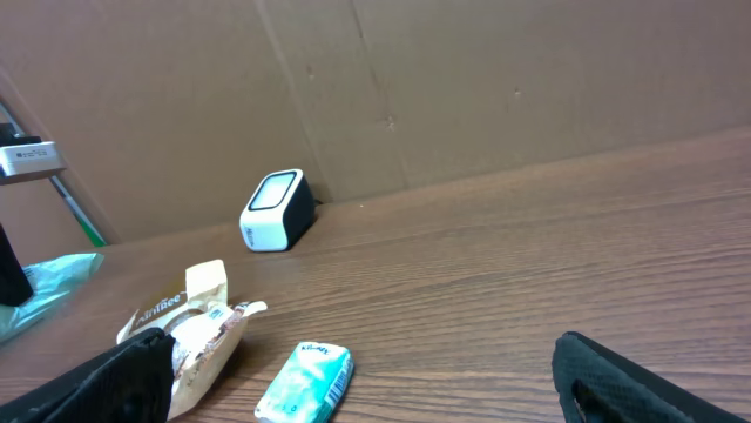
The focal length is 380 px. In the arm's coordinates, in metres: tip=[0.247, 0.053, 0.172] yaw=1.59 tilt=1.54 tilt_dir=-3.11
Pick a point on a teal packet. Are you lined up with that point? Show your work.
Teal packet: pixel (303, 394)
Where the gripper would land if lowered straight down: below the picture
Offset right in the picture ≈ -0.109 m
Offset up in the picture ≈ 0.129 m
Picture right, in the arm's axes = (cos(yaw), sin(yaw)) = (cos(1.59), sin(1.59)) = (-0.019, 1.000)
Picture up, in the arm's axes = (-sin(yaw), cos(yaw)) = (-1.000, -0.019)
Move = offset right · picture right + offset up · picture up = -0.109 · (-0.019, 1.000) + 0.129 · (-1.000, -0.019) = (-0.127, -0.111) m
New position = tip + move = (0.247, 0.053) + (-0.127, -0.111) = (0.120, -0.058) m
Distance to move = √((-0.127)² + (-0.111)²) = 0.169 m
Lined up (within 0.02 m)? 0.169 ≥ 0.02, so no
